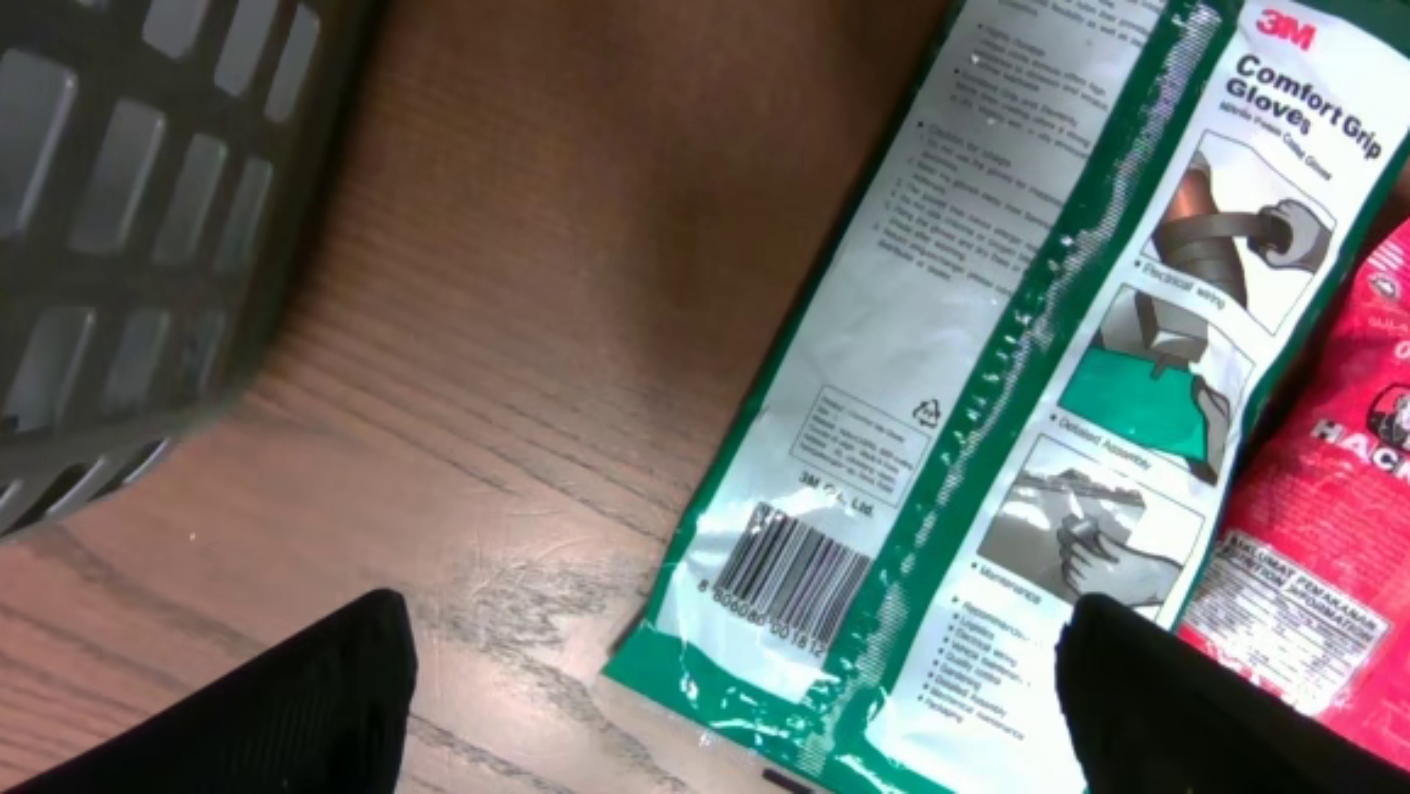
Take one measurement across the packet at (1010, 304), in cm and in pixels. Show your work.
True span ≈ 12.6 cm
Edges: (846, 220), (1248, 428)
Span in the image = √((1248 - 846)² + (428 - 220)²) = 453 px
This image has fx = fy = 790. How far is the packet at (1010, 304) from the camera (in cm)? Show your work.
Depth = focal length · true span / span in the image = 790 · 12.6 / 453 = 22.0 cm
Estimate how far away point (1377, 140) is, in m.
0.22
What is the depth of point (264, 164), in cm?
18.0
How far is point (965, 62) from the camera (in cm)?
22.5
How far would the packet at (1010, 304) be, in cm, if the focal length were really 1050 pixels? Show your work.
Depth = focal length · true span / span in the image = 1050 · 12.6 / 453 = 29.2 cm
